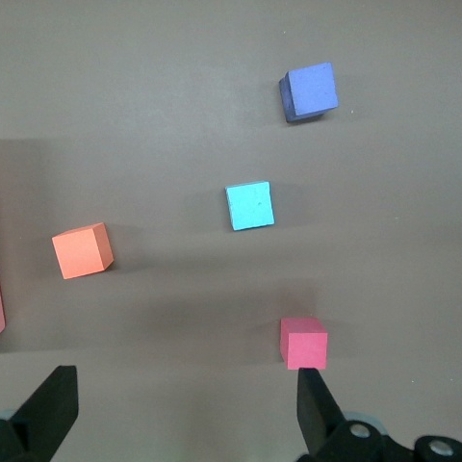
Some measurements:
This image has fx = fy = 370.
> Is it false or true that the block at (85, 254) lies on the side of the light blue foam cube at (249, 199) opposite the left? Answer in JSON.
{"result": "false"}
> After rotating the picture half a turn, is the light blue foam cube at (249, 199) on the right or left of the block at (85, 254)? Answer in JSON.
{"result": "left"}
